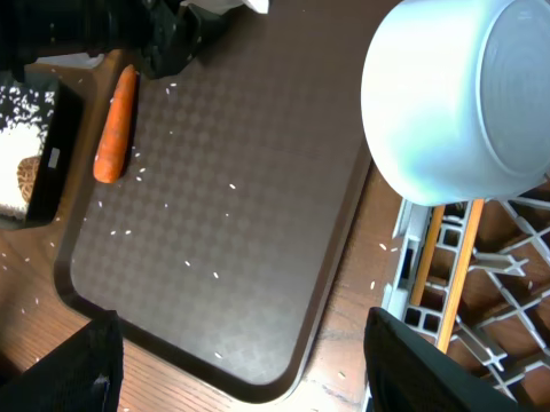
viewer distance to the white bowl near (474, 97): 16.6 cm
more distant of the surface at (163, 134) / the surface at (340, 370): The surface at (163, 134)
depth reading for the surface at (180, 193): 38.0 cm
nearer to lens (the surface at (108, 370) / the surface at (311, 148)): The surface at (108, 370)
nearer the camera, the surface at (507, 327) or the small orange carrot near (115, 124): The surface at (507, 327)
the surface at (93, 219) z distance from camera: 40.7 cm
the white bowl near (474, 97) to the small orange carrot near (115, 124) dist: 34.3 cm
